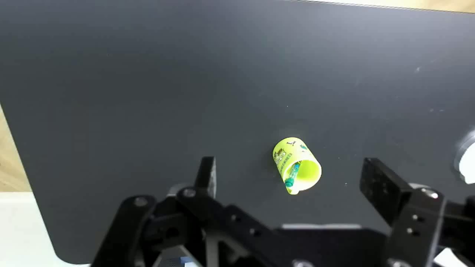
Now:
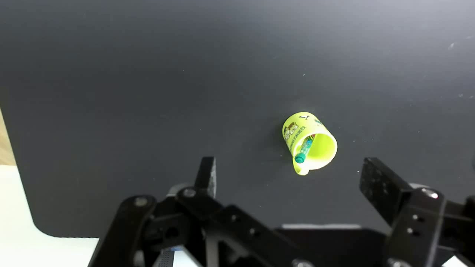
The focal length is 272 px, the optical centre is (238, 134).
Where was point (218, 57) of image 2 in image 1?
[209, 98]
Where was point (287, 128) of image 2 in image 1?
[276, 154]
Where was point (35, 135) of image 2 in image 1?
[51, 178]
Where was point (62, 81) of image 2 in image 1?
[73, 131]
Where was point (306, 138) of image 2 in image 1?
[293, 164]
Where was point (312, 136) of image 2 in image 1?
[299, 162]
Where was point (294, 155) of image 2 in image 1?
[284, 179]
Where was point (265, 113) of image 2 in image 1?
[255, 141]
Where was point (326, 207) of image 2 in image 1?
[319, 216]
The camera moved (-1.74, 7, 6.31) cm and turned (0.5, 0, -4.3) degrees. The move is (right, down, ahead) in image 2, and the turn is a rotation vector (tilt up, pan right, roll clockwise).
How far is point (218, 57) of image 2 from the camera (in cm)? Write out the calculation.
Match in image 1: (209, 98)
Lens distortion: small
With the camera's turn undone = (209, 98) rotated by (-0.5, 0, 4.3) degrees = (212, 98)
Parallax in y = 98 − 57 = 41 px
Pixels from centre = 98 − 134 = -36 px
Depth = (focal length × move down − pixels from centre × move ahead) / parallax = (272 × 7 − (-36) × 6.31) / 41 = (1904 − (-227.16)) / 41 = 2131.16 / 41 = 52.0 cm
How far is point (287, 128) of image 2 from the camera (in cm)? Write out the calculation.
Match in image 1: (276, 154)
Lens distortion: small
With the camera's turn undone = (276, 154) rotated by (-0.5, 0, 4.3) degrees = (274, 159)
Parallax in y = 159 − 128 = 31 px
Pixels from centre = 159 − 134 = 25 px
Depth = (focal length × move down − pixels from centre × move ahead) / parallax = (272 × 7 − 25 × 6.31) / 31 = (1904 − 157.75) / 31 = 1746.25 / 31 = 56.3 cm
